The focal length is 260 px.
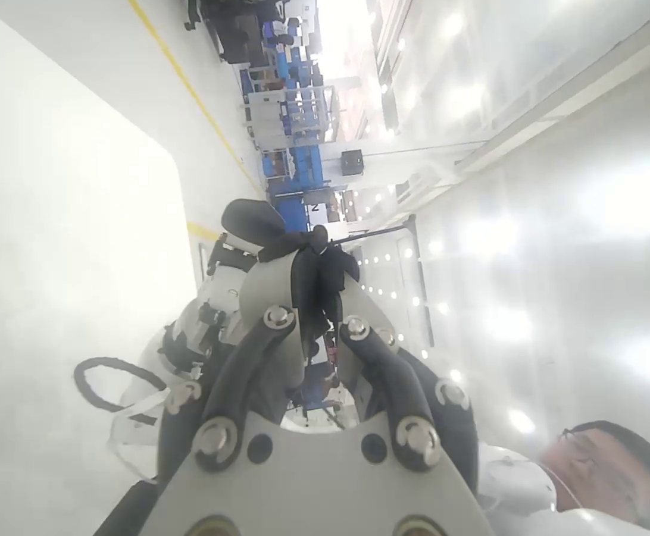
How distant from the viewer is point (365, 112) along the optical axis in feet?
23.953

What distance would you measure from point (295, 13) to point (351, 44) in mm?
3790

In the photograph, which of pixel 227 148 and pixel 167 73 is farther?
pixel 227 148

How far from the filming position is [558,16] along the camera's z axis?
15.112 feet

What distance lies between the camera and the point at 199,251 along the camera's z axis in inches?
91.33

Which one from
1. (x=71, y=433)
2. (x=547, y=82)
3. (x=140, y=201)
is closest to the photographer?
(x=71, y=433)

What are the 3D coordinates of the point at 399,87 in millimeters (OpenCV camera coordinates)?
(2106, -5140, 7334)

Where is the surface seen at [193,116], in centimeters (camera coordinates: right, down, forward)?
(-128.5, -148.3, 253.6)

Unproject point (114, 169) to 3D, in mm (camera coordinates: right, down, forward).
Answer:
(-353, -166, 440)

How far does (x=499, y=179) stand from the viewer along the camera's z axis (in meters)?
6.623

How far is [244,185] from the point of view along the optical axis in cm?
434.9

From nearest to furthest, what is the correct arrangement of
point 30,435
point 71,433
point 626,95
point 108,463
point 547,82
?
1. point 30,435
2. point 71,433
3. point 108,463
4. point 626,95
5. point 547,82

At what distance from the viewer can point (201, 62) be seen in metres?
2.968

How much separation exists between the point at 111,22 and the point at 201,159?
3.909 ft

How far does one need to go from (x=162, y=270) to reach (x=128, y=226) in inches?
4.57

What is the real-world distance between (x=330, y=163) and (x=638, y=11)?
5.423 meters

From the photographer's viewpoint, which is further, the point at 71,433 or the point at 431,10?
the point at 431,10

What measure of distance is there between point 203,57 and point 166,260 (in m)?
3.661

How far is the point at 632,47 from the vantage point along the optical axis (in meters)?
3.497

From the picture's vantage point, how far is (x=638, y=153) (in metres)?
4.090

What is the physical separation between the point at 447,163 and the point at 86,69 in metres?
8.249

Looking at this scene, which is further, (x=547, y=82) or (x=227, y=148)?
(x=547, y=82)

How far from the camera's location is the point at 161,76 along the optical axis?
202.6 centimetres
